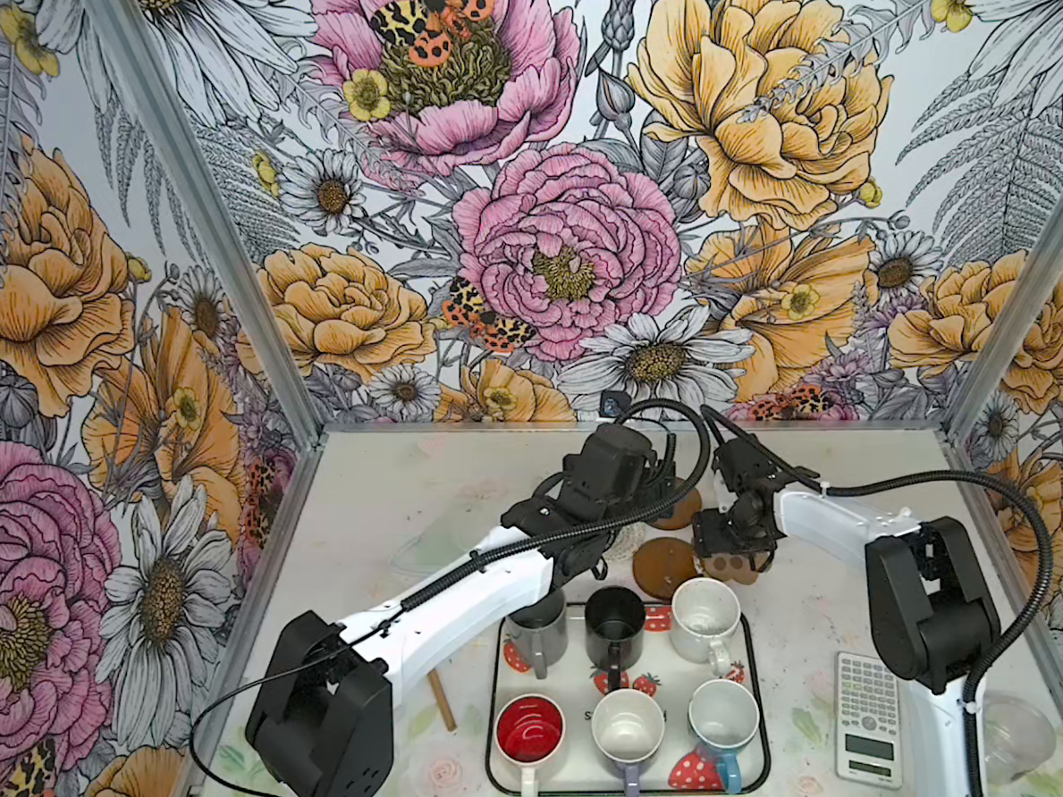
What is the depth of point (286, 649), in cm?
47.4
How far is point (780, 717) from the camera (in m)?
0.90
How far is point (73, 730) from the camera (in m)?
0.72
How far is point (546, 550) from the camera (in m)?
0.59
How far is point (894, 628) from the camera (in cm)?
60.4
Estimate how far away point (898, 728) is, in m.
0.88
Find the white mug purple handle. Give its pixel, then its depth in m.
(627, 725), 0.878 m
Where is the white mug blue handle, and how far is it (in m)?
(721, 712), 0.866 m
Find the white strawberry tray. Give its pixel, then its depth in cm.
(662, 719), 80.3 cm
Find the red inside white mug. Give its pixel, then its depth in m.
(529, 729), 0.860 m
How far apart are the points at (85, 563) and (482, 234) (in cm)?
65.2
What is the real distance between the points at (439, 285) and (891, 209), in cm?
68.7
